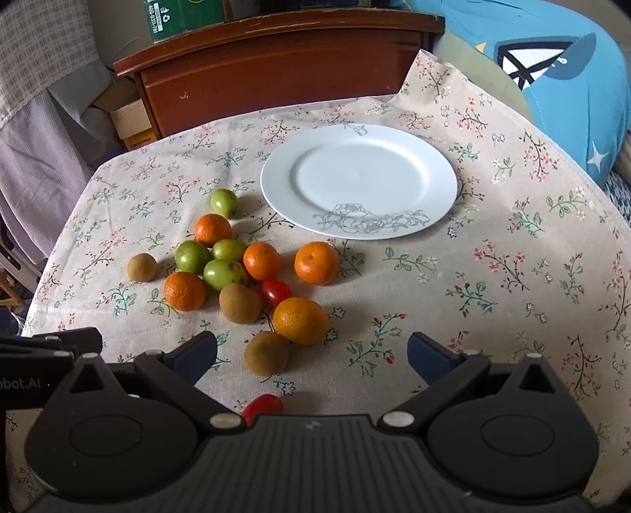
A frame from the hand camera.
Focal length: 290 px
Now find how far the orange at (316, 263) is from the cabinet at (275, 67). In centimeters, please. approx. 32.6 centimeters
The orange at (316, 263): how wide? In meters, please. approx. 0.035 meters
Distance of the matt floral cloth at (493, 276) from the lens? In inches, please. approx. 8.3 inches
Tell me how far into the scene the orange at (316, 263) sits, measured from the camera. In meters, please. approx. 0.210 meters
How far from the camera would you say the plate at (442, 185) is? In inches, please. approx. 10.7 inches
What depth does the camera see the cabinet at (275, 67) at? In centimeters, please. approx. 35.5 centimeters
